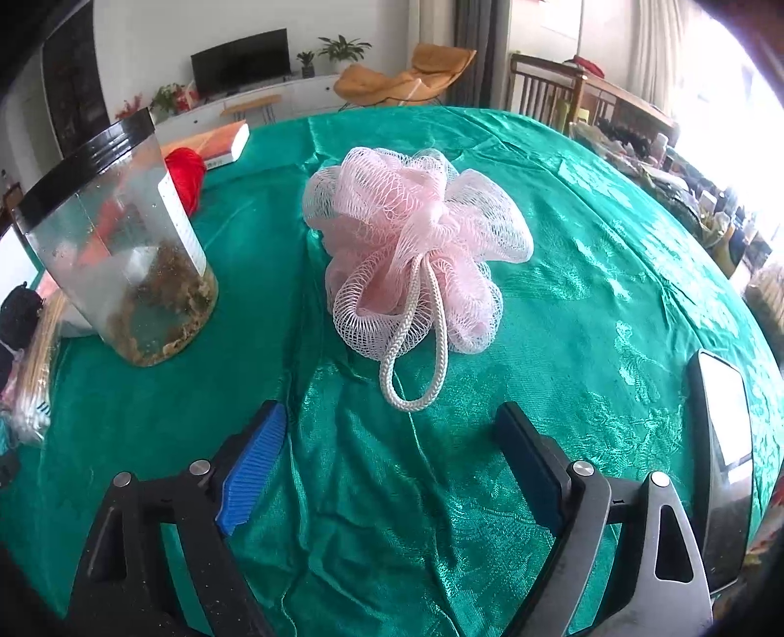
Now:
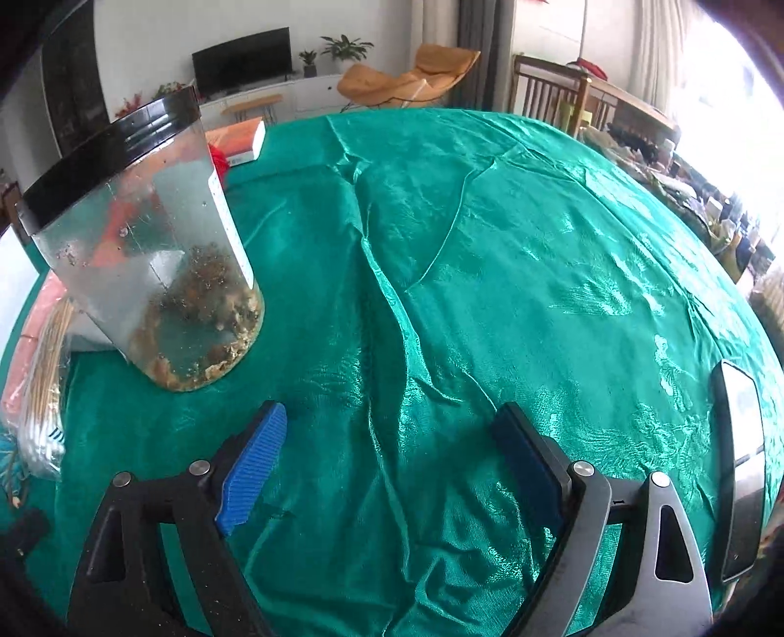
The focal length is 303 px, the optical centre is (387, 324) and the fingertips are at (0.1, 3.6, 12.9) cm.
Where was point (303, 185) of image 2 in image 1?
[271, 184]
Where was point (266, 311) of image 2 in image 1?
[219, 298]
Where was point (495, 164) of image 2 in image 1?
[462, 156]
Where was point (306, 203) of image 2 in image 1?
[272, 201]
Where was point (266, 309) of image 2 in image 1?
[219, 296]
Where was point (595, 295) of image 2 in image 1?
[547, 279]
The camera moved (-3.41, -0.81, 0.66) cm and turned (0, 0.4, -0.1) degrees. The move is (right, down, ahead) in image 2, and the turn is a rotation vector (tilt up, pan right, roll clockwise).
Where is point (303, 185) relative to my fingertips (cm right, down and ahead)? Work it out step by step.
Same point in image 1: (271, 184)
Lens distortion: too large to triangulate
Depth ~ 22.7 cm
Right of the camera ~ -7.1 cm
Down from the camera ~ -11.7 cm
From the fingertips = (right, down, depth) - fingertips = (-7.1, -11.7, 22.7) - (0.1, 3.6, 12.9) = (-7.2, -15.3, 9.8) cm
Between the fingers? no
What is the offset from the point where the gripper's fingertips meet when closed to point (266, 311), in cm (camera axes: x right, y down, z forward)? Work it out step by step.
Same point in image 1: (219, 298)
Lens distortion: too large to triangulate
Depth ~ 14.4 cm
Right of the camera ~ -6.1 cm
Down from the camera ~ -0.7 cm
From the fingertips = (right, down, depth) - fingertips = (-6.1, -0.7, 14.4) - (0.1, 3.6, 12.9) = (-6.2, -4.3, 1.5) cm
Between the fingers? no
